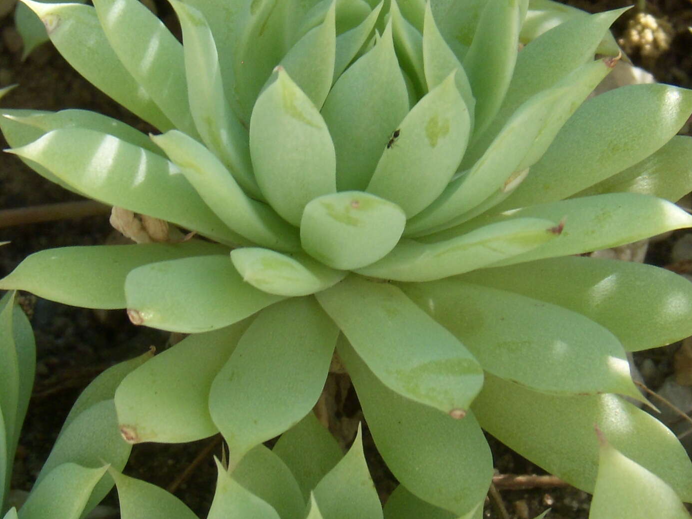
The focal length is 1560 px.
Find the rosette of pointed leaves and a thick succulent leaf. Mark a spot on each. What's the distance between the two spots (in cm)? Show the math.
Rosette of pointed leaves: pixel (375, 207), depth ≈ 21.8 cm
Thick succulent leaf: pixel (613, 296), depth ≈ 24.2 cm
Gap in the image plane ≈ 3.9 cm
Depth gap = 24.2 - 21.8 = 2.4 cm
Straight-line distance = √(gap in the image plane² + depth gap²) = √(3.9² + 2.4²) = 4.6 cm
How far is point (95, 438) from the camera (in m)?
0.240
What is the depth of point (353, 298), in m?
0.235
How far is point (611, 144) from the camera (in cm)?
24.3
